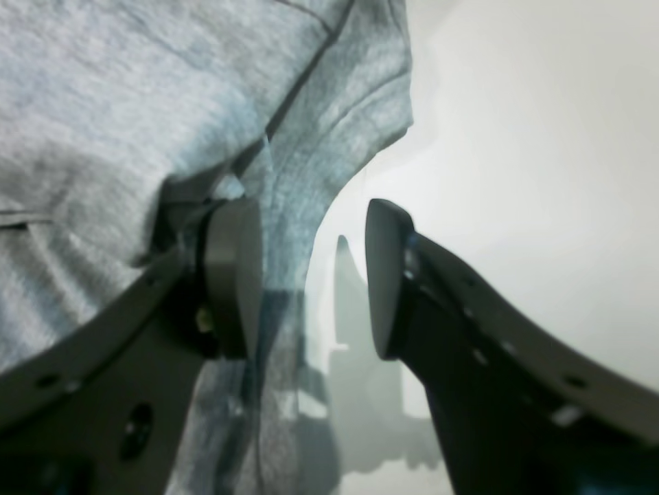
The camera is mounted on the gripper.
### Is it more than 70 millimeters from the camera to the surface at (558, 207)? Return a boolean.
true

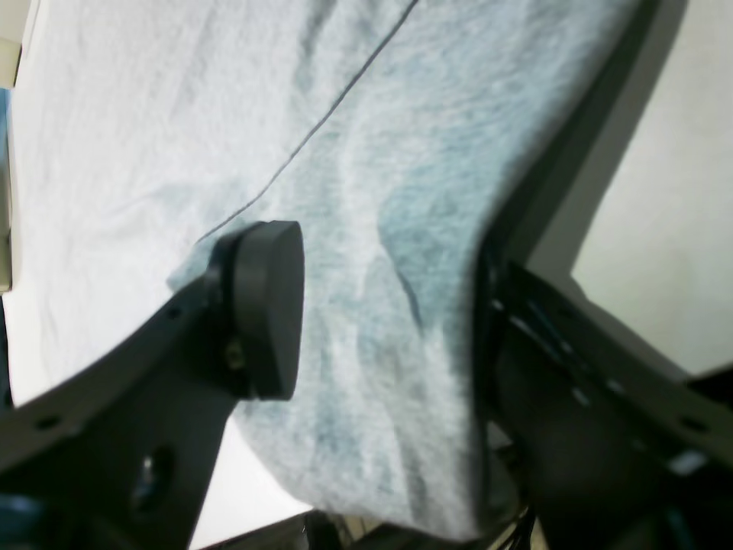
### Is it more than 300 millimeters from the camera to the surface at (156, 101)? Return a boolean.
false

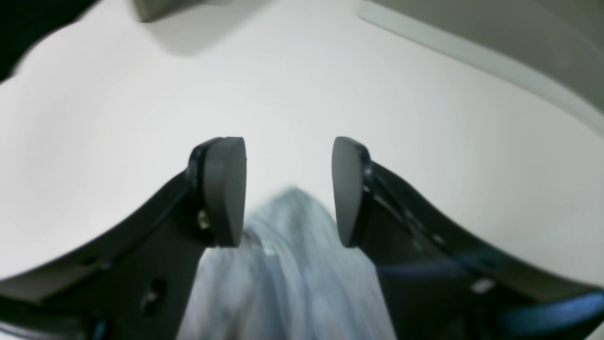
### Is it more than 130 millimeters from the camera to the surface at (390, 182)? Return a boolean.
false

